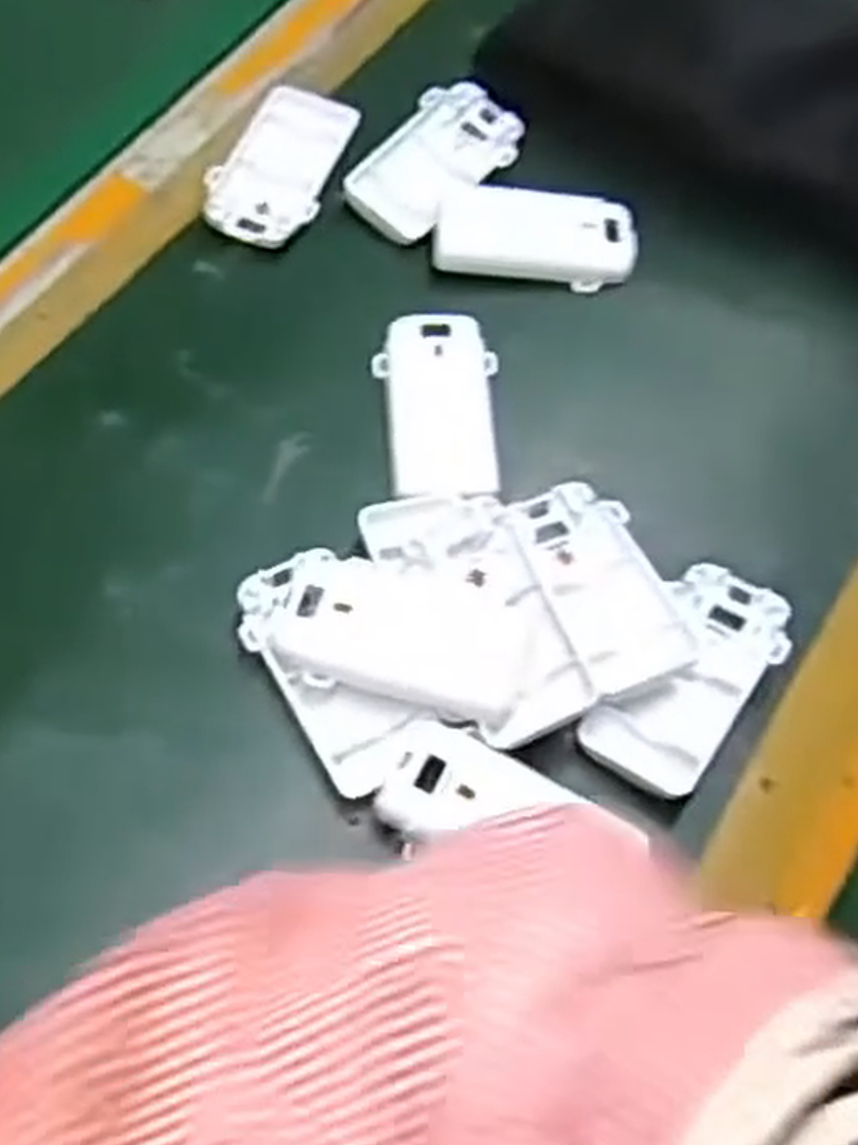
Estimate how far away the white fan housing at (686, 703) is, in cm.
45.0
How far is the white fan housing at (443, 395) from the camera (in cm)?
50.7
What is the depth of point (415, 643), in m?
0.444
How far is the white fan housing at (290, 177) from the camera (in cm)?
56.6
